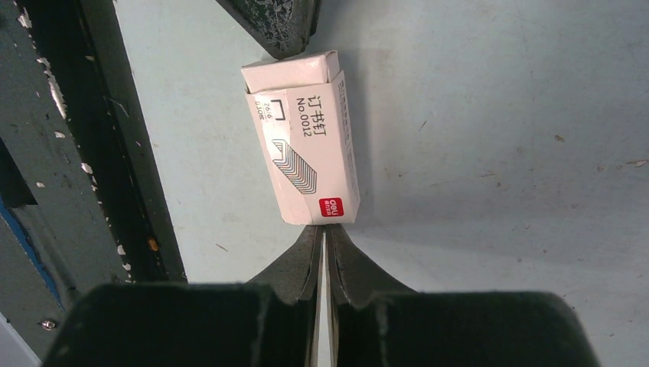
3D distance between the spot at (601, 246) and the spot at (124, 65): 0.216 meters
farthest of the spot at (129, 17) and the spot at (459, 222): the spot at (459, 222)
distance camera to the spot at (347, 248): 0.100 meters
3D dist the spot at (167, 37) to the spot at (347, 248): 0.097 meters
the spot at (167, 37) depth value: 0.116 meters
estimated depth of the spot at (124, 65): 0.141 meters
